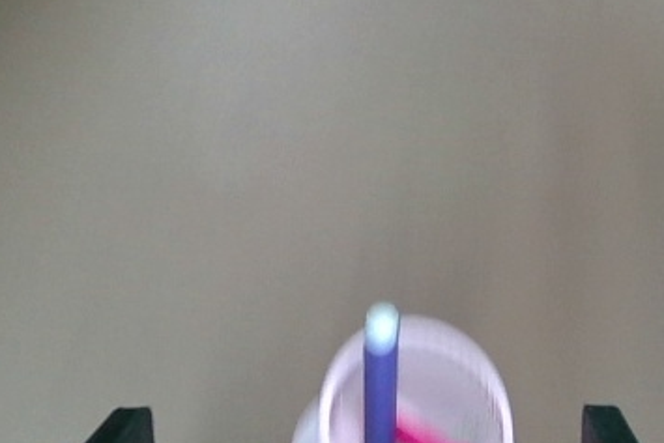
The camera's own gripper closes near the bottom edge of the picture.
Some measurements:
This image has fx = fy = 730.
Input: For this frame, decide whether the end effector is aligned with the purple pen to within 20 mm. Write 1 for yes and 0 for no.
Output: 0
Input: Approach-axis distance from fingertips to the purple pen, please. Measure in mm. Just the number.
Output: 167
